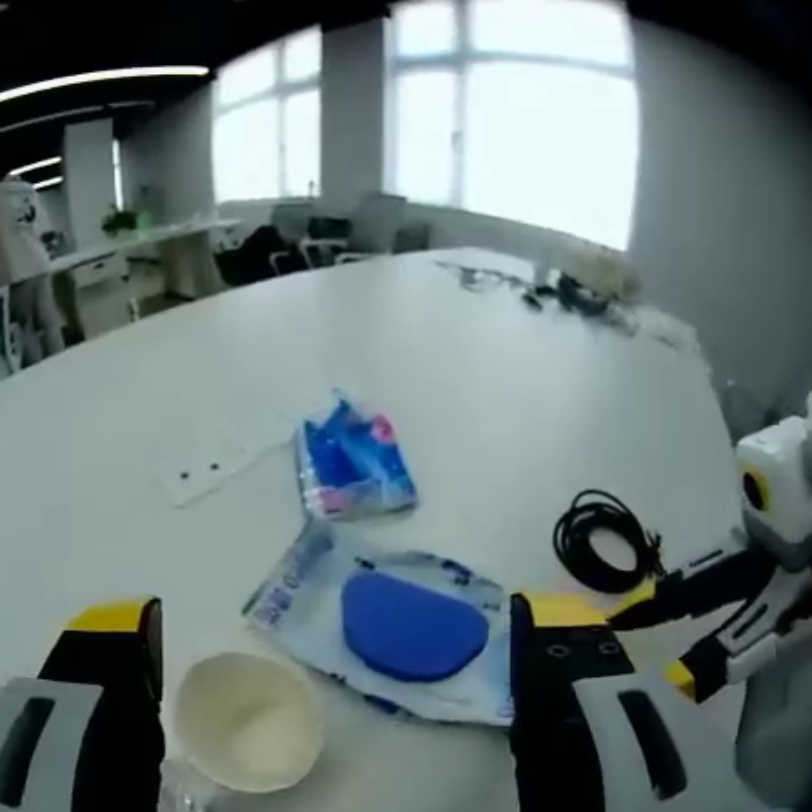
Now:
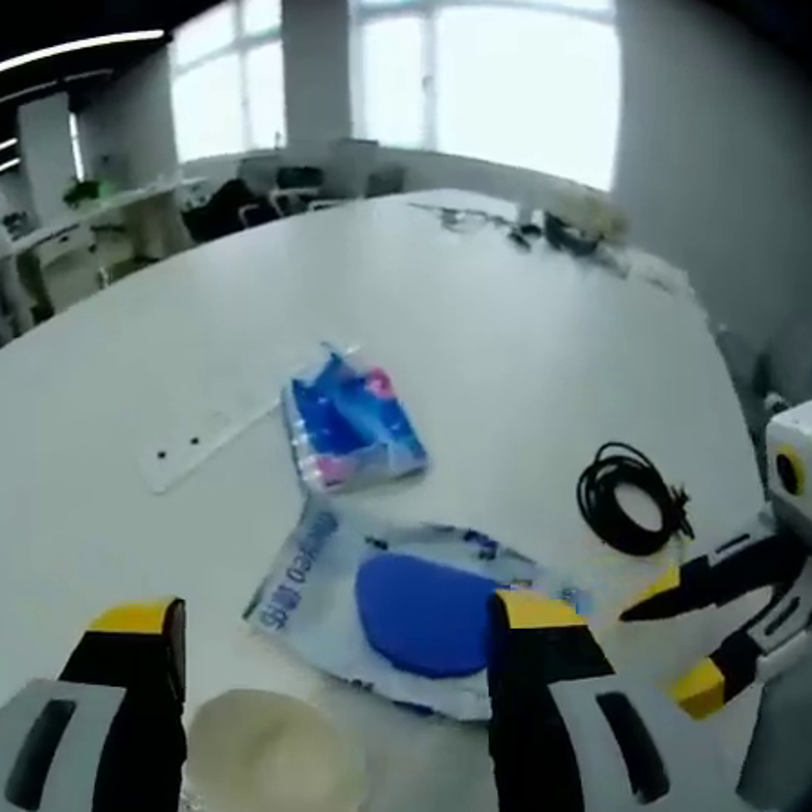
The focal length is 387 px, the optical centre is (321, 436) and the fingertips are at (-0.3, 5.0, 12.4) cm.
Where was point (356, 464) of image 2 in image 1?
[354, 496]
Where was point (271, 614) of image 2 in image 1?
[266, 611]
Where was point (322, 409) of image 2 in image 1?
[329, 449]
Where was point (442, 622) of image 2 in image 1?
[417, 633]
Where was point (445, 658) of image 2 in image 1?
[418, 664]
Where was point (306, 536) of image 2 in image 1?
[303, 551]
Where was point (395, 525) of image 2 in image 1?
[383, 550]
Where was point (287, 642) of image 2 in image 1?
[278, 638]
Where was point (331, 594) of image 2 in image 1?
[319, 602]
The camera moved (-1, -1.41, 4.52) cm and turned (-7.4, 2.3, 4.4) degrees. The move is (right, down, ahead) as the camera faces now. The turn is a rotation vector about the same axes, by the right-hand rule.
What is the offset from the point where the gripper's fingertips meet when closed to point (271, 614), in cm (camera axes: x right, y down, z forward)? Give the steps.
Match in image 1: (266, 611)
Lens distortion: small
Corrected for the turn = (266, 611) rotated by (7.4, -2.3, -4.4) degrees = (264, 559)
Shift in y = 559 - 614 = -55 px
Pixels from centre = 559 - 436 = 123 px
Depth = (focal length * move down - pixels from centre * move ahead) / shift = (387 * (-1.41) - 123 * 4.52) / (-55) = (-545.67 - 555.96) / (-55) = -1101.63 / (-55) = 20.0 cm
Right of the camera: about -2.9 cm
Down from the camera: about 10.0 cm
Offset = (right, down, depth) - fingertips = (-2.9, 10.0, 20.0) - (-0.3, 5.0, 12.4) = (-2.6, 5.0, 7.6) cm
Between the fingers? no
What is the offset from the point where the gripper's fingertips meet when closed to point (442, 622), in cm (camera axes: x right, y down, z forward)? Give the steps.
Match in image 1: (417, 633)
Lens distortion: large, but it mostly cancels out here
Corrected for the turn = (417, 633) rotated by (7.4, -2.3, -4.4) degrees = (408, 565)
Shift in y = 565 - 622 = -57 px
Pixels from centre = 565 - 436 = 129 px
Depth = (focal length * move down - pixels from centre * move ahead) / shift = (387 * (-1.41) - 129 * 4.52) / (-57) = (-545.67 - 583.08) / (-57) = -1128.75 / (-57) = 19.8 cm
Right of the camera: about 7.0 cm
Down from the camera: about 10.8 cm
Offset = (right, down, depth) - fingertips = (7.0, 10.8, 19.8) - (-0.3, 5.0, 12.4) = (7.3, 5.8, 7.4) cm
Between the fingers? no
